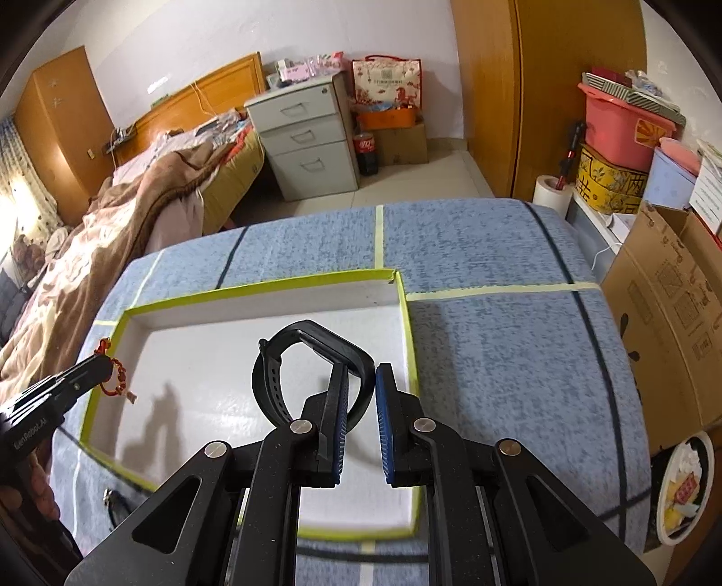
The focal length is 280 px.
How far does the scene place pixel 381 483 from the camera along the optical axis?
0.125m

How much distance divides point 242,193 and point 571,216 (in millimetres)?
1241

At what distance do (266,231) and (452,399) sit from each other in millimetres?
244

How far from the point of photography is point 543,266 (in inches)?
7.34

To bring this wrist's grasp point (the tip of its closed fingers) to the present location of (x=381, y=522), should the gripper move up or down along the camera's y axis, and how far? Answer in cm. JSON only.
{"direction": "down", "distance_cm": 7.7}

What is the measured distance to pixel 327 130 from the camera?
102.0cm

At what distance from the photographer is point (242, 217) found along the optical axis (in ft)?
4.358

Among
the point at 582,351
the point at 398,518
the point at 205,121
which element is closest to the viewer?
the point at 398,518

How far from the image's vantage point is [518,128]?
0.628 metres

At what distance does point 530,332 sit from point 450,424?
82 mm

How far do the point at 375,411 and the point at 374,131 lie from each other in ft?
4.604

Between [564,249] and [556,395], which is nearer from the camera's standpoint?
[556,395]

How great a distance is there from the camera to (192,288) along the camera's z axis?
0.255 metres

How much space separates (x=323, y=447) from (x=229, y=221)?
1146 mm

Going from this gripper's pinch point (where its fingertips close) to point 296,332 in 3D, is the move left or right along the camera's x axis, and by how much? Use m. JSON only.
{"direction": "left", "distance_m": 0.033}

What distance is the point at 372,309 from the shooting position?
0.639ft

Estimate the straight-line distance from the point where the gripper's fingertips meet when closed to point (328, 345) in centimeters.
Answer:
2.3

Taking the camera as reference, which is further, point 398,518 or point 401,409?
point 398,518

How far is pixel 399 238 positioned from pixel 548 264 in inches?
5.13

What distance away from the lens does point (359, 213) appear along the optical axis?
0.267 meters

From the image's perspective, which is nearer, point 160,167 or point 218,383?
point 218,383

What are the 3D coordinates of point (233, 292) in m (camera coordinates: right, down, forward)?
(-0.094, -0.008, 0.194)

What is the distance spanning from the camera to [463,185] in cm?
117.0

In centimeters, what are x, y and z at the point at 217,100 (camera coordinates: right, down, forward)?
(-82.2, -118.0, 113.6)

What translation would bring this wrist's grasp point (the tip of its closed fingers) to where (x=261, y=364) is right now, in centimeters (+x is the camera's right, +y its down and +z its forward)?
(-5.0, -0.5, 0.4)

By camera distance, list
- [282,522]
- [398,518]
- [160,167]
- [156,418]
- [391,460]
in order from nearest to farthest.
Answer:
[282,522], [391,460], [398,518], [156,418], [160,167]

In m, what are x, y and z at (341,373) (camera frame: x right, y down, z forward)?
(-0.007, 0.028, 0.108)
